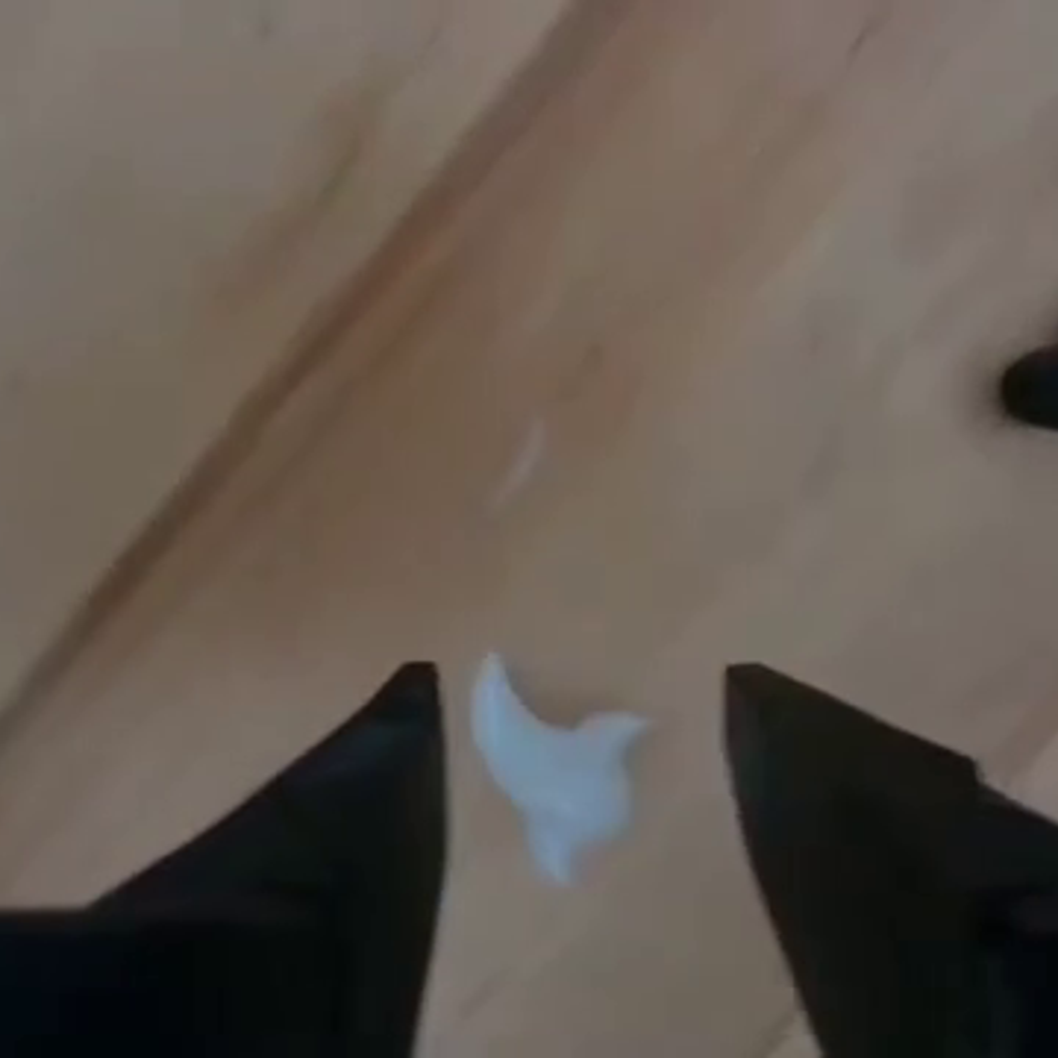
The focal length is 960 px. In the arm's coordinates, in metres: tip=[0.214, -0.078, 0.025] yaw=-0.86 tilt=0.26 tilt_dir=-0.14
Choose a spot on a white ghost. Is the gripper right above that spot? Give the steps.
White ghost: at (553, 765)
Going straight down, the gripper lands at: (539, 621)
Error right in the picture ≈ 0.003 m
Error up in the picture ≈ -0.024 m
Picture right, in the arm's axes = (cos(yaw), sin(yaw)) = (cos(-0.86), sin(-0.86)) = (0.652, -0.758)
Picture up, in the arm's axes = (-sin(yaw), cos(yaw)) = (0.758, 0.652)
Move = error right × picture right + error up × picture up = 0.003 × (0.652, -0.758) + (-0.024) × (0.758, 0.652) = (-0.016, -0.018) m
Goal = tip + move = (0.214, -0.078) + (-0.016, -0.018) = (0.198, -0.096) m
Length of the move = √((-0.016)² + (-0.018)²) = 0.024 m
Lined up (within 0.02 m)? 0.024 ≥ 0.02, so no
